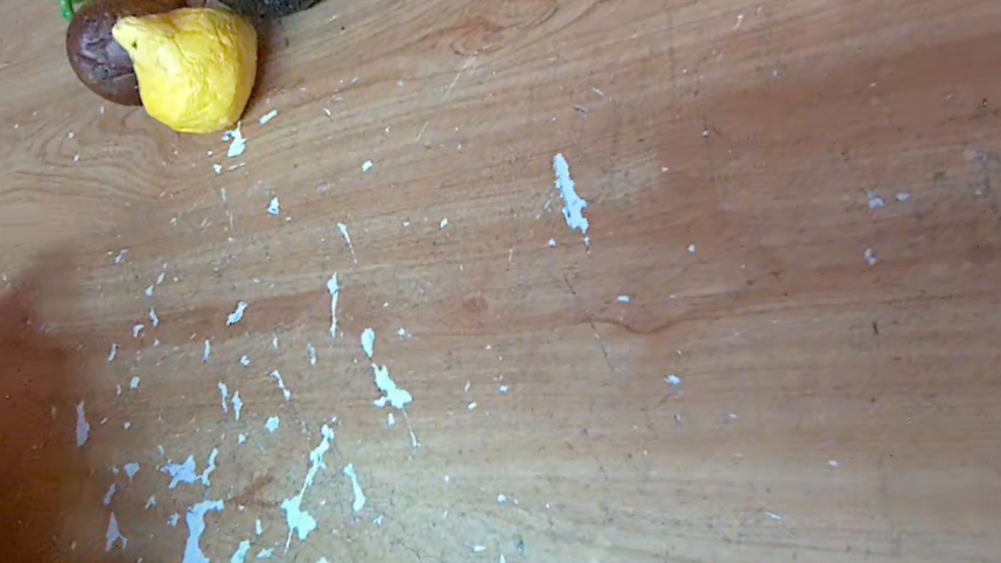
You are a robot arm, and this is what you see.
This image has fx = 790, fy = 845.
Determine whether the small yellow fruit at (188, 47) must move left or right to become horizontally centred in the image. right
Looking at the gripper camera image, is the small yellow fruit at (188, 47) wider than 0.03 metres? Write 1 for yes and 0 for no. 1
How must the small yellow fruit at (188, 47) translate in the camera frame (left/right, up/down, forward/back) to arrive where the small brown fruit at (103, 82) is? 0.057 metres left / 0.009 metres down / 0.045 metres forward
